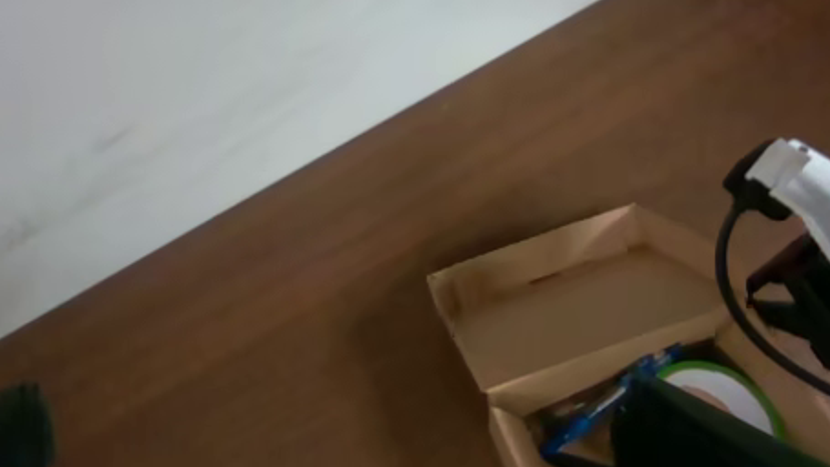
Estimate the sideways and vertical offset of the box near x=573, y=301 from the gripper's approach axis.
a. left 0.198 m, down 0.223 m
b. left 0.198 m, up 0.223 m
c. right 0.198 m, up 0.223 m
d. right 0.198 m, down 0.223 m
d.
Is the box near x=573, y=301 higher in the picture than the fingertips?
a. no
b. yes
b.
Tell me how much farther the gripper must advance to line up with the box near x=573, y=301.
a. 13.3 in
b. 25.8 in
a.
